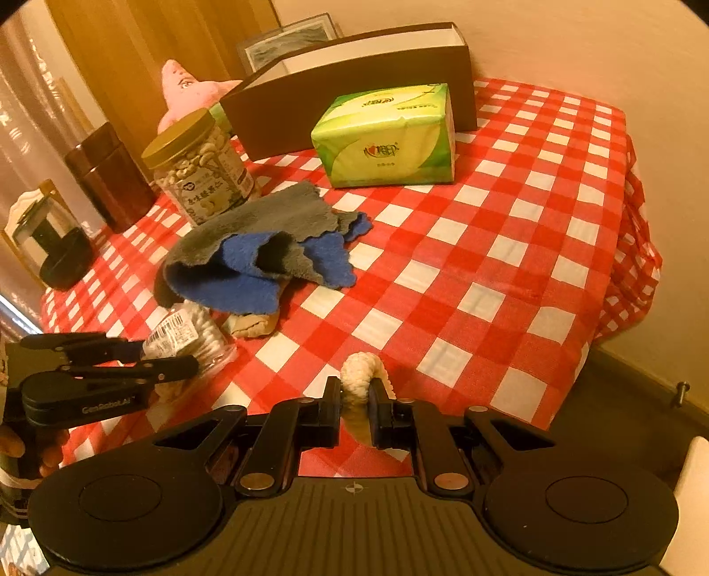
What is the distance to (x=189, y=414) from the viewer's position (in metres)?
0.230

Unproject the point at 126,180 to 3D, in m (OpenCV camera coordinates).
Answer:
(-0.396, -0.220, 0.449)

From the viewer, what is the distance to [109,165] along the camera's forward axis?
0.411 meters

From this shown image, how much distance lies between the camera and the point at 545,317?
19.7 centimetres

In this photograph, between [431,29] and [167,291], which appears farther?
[431,29]

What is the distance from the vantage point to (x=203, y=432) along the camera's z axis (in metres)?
0.075

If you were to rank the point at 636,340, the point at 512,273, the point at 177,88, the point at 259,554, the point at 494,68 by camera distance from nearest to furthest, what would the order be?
the point at 259,554 → the point at 512,273 → the point at 494,68 → the point at 177,88 → the point at 636,340

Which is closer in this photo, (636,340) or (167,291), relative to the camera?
(167,291)

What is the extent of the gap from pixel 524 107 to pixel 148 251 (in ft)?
1.915

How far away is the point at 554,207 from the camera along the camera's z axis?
0.252 metres

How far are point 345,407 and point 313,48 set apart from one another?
0.639 metres

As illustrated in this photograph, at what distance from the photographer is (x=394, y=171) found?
1.000 feet

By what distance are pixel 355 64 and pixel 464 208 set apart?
0.220m

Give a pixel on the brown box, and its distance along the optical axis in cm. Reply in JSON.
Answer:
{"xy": [355, 75], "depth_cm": 32.7}

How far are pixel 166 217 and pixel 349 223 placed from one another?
12.96 inches

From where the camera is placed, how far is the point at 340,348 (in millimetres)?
233

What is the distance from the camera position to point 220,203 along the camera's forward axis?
0.338m

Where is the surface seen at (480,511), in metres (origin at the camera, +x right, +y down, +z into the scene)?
(0.023, 0.037, 0.048)
